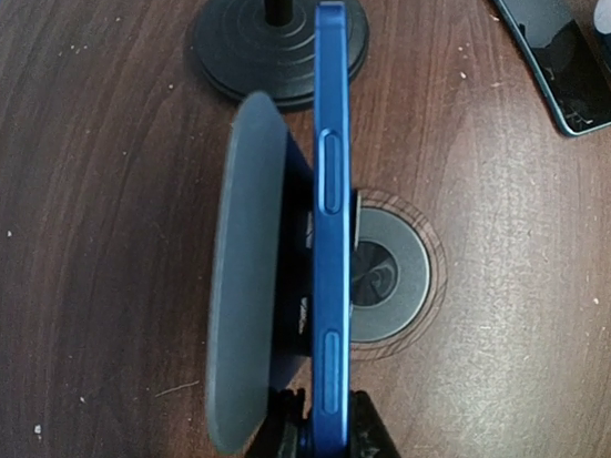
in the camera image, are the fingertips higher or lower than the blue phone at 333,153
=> Lower
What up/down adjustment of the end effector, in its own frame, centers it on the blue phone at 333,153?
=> 0.066 metres up
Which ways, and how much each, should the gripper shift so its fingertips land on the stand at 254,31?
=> 0.042 metres to the left; 0.102 metres up; 0.169 metres forward
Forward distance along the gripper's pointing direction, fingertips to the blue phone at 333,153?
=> Roughly 0.012 metres
